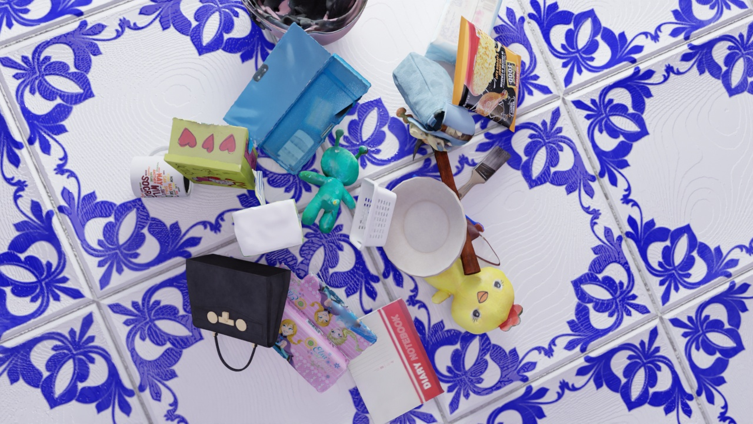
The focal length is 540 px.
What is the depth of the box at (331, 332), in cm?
99.8
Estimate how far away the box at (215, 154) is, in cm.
92.9
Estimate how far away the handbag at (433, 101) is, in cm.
102.0
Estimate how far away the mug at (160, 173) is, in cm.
99.3
